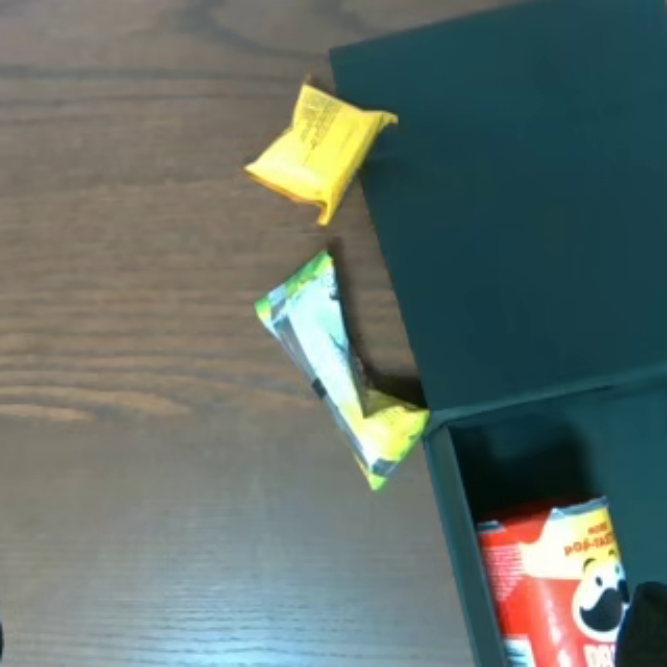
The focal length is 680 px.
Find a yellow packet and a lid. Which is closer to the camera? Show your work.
Yellow packet: pixel (309, 163), depth: about 37.9 cm
Lid: pixel (605, 251), depth: about 33.0 cm
Depths: 33.0 < 37.9
Answer: lid
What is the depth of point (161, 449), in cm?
38.9
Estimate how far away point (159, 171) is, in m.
0.413
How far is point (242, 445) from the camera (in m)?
0.385
